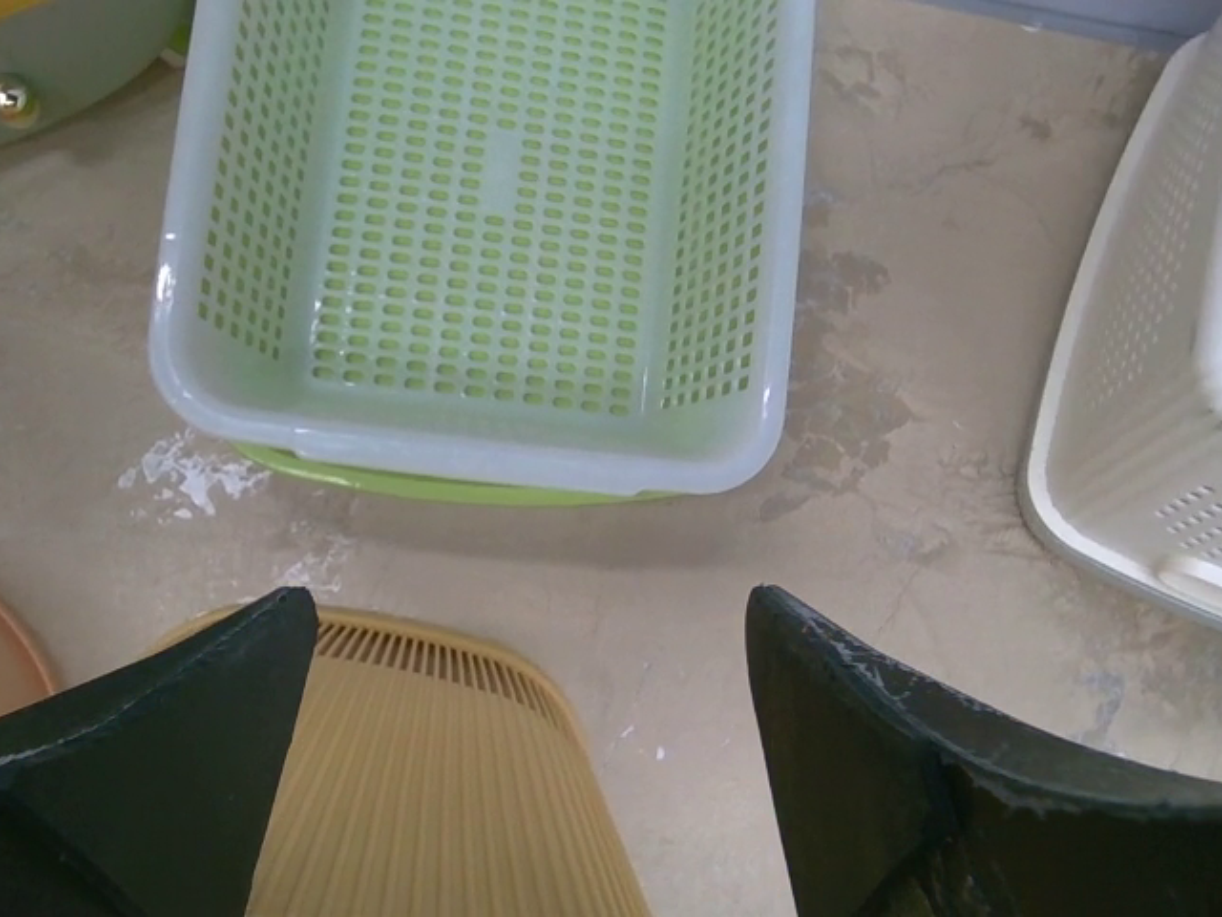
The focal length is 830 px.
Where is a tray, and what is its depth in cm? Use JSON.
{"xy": [489, 230], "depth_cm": 45.6}
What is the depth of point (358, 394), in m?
0.433
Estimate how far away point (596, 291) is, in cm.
46.5
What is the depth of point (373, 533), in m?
0.433
